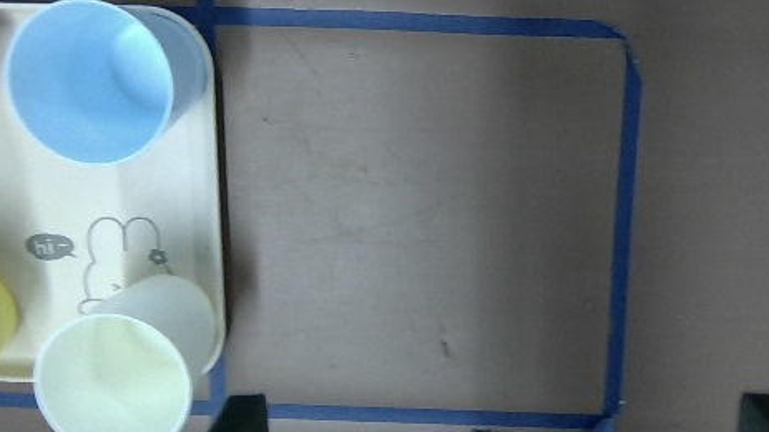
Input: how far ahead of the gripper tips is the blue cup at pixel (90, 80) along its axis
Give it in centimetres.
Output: ~25.9 centimetres.
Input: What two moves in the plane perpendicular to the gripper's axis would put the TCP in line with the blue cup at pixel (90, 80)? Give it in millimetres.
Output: Left 208 millimetres and up 56 millimetres.
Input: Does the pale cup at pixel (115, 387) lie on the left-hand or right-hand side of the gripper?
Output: Left.
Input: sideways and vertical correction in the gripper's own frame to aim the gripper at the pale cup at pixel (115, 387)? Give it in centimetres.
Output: Left 20.0 centimetres and down 11.3 centimetres.
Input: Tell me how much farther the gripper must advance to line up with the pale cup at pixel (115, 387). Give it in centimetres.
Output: ~25.3 centimetres.
